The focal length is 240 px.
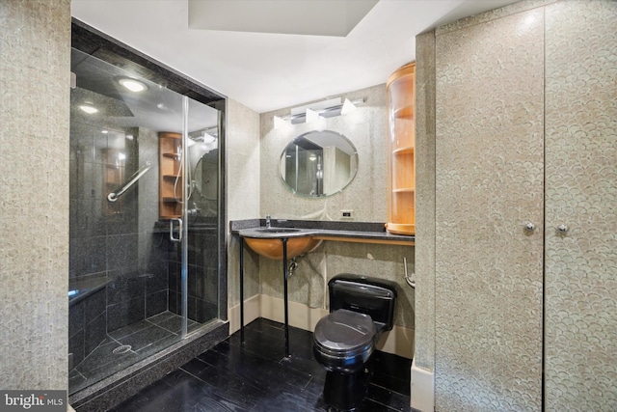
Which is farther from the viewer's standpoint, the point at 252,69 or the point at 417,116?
the point at 252,69

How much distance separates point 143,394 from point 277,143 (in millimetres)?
2206

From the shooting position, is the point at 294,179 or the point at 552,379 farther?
the point at 294,179

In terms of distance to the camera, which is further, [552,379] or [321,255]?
[321,255]

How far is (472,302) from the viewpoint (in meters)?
1.28

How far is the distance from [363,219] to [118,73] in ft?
7.14

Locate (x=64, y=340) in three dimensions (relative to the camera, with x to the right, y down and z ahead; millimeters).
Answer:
(-1148, 629, 1117)

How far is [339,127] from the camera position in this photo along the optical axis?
2191 millimetres

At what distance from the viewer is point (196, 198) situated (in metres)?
2.14

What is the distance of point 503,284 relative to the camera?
47.6 inches

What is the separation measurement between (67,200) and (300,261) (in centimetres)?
172

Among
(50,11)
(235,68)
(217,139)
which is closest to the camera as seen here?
(50,11)

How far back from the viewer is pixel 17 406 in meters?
0.98

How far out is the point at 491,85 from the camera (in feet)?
4.06

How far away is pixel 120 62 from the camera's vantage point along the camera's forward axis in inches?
63.8

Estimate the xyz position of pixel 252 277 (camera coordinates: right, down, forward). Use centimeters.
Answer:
(-58, 74, 246)

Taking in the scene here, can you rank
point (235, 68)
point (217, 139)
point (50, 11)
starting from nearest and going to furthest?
point (50, 11) < point (235, 68) < point (217, 139)

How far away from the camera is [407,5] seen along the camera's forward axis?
118 cm

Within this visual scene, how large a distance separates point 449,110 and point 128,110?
101 inches

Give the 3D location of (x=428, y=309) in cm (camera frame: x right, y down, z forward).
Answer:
(71, 61, 141)

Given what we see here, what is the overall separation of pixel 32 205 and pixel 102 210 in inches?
47.4

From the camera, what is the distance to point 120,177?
2160mm

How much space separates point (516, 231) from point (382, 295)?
903mm
